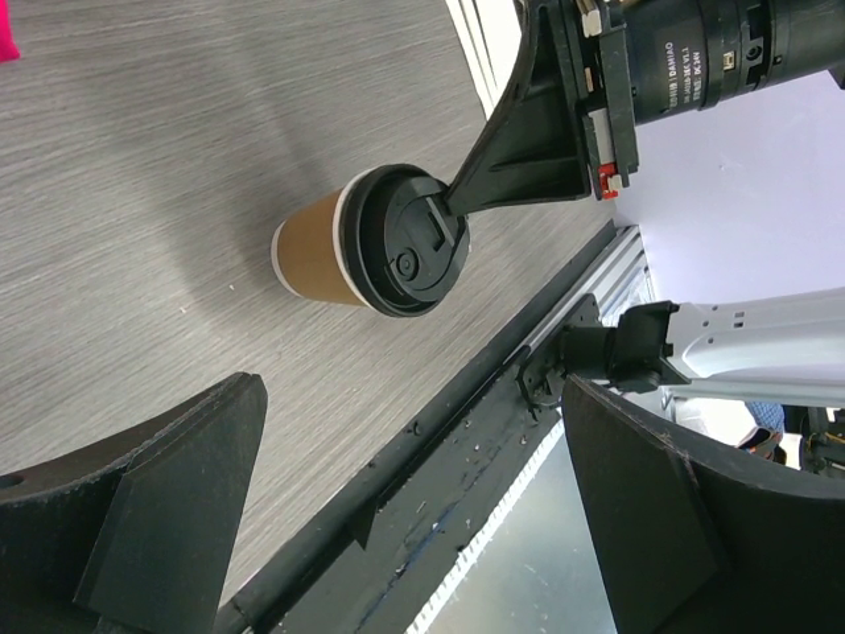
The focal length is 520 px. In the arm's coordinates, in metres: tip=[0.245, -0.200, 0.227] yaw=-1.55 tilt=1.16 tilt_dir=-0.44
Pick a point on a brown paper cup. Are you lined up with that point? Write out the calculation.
Brown paper cup: pixel (309, 264)
Where the gripper would land if it went straight down: (152, 374)
Error right in the image ≈ 0.069 m
Error up in the image ≈ 0.066 m
Image right, in the arm's axes = (cos(yaw), sin(yaw)) = (cos(-1.55), sin(-1.55)) = (0.021, -1.000)
Image up, in the arm's axes = (-sin(yaw), cos(yaw)) = (1.000, 0.021)
Move = error right · image right + error up · image up = 0.069 · (0.021, -1.000) + 0.066 · (1.000, 0.021) = (0.067, -0.068) m
Goal = tip + move = (0.245, -0.200) + (0.067, -0.068) = (0.312, -0.268) m
Length of the move = √(0.067² + (-0.068)²) = 0.095 m
Lined up (within 0.02 m)? 0.095 ≥ 0.02, so no
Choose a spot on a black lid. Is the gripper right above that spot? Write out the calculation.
Black lid: pixel (405, 250)
Where the gripper would land if it went straight down: (152, 374)
Error right in the image ≈ 0.088 m
Error up in the image ≈ 0.067 m
Image right, in the arm's axes = (cos(yaw), sin(yaw)) = (cos(-1.55), sin(-1.55)) = (0.021, -1.000)
Image up, in the arm's axes = (-sin(yaw), cos(yaw)) = (1.000, 0.021)
Move = error right · image right + error up · image up = 0.088 · (0.021, -1.000) + 0.067 · (1.000, 0.021) = (0.069, -0.087) m
Goal = tip + move = (0.245, -0.200) + (0.069, -0.087) = (0.314, -0.287) m
Length of the move = √(0.069² + (-0.087)²) = 0.111 m
Lined up (within 0.02 m)? 0.111 ≥ 0.02, so no
